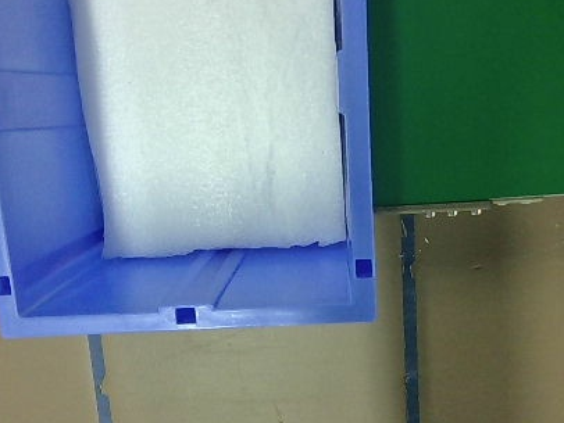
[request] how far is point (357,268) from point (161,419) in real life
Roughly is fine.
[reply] 10 inches.
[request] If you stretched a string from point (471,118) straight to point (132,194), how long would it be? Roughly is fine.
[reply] 9 inches.
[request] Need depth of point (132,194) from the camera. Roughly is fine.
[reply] 17 inches.
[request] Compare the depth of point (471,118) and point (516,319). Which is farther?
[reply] Point (516,319).
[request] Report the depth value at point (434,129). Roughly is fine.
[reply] 15 inches.
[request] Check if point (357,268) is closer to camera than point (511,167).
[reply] Yes.
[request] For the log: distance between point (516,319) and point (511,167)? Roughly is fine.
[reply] 6 inches.
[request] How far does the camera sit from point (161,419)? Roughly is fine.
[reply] 20 inches.
